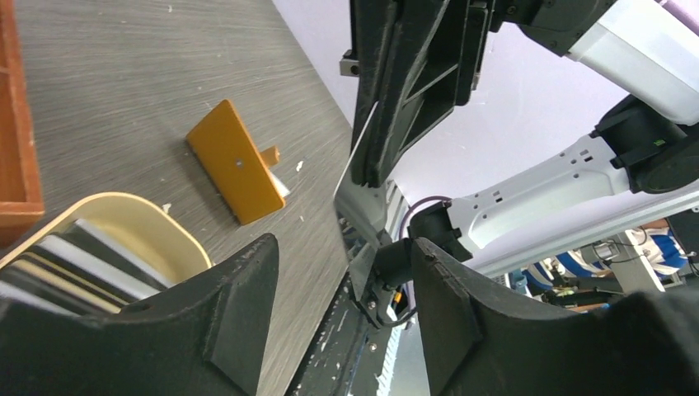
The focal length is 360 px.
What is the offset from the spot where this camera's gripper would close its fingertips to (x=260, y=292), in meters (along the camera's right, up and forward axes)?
(-0.027, -0.012, -0.034)

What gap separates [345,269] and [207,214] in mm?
221

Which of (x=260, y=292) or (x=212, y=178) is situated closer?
(x=260, y=292)

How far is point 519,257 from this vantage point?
77.0 cm

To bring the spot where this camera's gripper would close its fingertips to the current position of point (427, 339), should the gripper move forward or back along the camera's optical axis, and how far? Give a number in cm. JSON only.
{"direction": "back", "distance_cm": 3.7}

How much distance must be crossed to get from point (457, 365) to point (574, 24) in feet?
0.802

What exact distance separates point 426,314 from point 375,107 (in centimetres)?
8.1

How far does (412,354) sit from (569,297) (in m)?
1.064

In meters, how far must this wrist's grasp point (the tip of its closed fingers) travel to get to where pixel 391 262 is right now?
0.384

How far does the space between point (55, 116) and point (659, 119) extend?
1.768 ft

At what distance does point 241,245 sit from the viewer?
35.2cm

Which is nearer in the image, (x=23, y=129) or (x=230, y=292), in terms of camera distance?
(x=230, y=292)

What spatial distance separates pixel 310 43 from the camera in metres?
0.731

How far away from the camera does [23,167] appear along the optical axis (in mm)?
183

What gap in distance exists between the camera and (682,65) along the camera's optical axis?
28.5 centimetres

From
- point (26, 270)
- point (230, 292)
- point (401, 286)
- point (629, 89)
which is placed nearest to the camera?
point (230, 292)

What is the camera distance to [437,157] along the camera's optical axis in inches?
30.48

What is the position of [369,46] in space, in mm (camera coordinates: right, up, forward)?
(8, 63, 146)

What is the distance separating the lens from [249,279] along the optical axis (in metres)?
0.102

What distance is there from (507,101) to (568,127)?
4.90 inches

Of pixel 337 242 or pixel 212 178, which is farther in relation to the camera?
pixel 337 242

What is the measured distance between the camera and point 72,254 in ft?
0.644

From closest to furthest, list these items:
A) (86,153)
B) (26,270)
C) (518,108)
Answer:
(26,270) → (86,153) → (518,108)

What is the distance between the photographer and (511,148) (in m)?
0.725

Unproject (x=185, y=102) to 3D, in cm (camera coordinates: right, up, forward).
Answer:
(-17.4, 10.3, 37.5)

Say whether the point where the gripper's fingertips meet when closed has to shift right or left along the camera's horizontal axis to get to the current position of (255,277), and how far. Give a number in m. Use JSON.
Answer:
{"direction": "left", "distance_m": 0.026}

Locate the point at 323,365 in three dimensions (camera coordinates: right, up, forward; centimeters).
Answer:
(-2.7, -17.3, 37.1)
